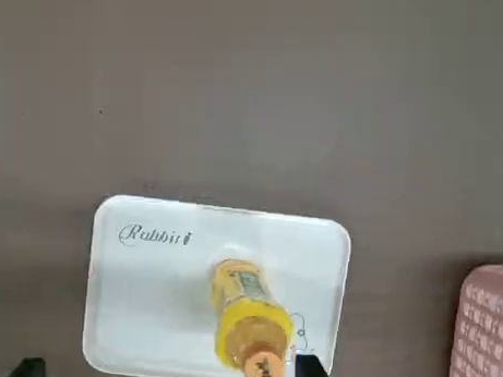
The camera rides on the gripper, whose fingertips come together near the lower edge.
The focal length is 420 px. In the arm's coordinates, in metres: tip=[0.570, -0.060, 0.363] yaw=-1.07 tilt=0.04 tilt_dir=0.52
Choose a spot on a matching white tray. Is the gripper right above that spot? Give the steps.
Matching white tray: pixel (156, 247)
Where the gripper would land: (192, 234)
Error right in the image ≈ -0.043 m
Error up in the image ≈ -0.015 m
Image right, in the arm's axes = (cos(yaw), sin(yaw)) = (cos(-1.07), sin(-1.07)) = (0.480, -0.877)
Image up, in the arm's axes = (-sin(yaw), cos(yaw)) = (0.877, 0.480)
Move = error right × image right + error up × image up = -0.043 × (0.480, -0.877) + (-0.015) × (0.877, 0.480) = (-0.034, 0.031) m
New position = tip + move = (0.570, -0.060) + (-0.034, 0.031) = (0.536, -0.029) m
Length of the move = √((-0.034)² + 0.031²) = 0.046 m
Lined up (within 0.02 m)? 0.046 ≥ 0.02, so no
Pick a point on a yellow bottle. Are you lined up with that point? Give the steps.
Yellow bottle: pixel (253, 335)
Where the gripper would land: (192, 234)
Error right in the image ≈ 0.051 m
Error up in the image ≈ -0.055 m
Image right, in the arm's axes = (cos(yaw), sin(yaw)) = (cos(-1.07), sin(-1.07)) = (0.480, -0.877)
Image up, in the arm's axes = (-sin(yaw), cos(yaw)) = (0.877, 0.480)
Move = error right × image right + error up × image up = 0.051 × (0.480, -0.877) + (-0.055) × (0.877, 0.480) = (-0.024, -0.071) m
New position = tip + move = (0.570, -0.060) + (-0.024, -0.071) = (0.546, -0.131) m
Length of the move = √((-0.024)² + (-0.071)²) = 0.075 m
Lined up (within 0.02 m)? 0.075 ≥ 0.02, so no
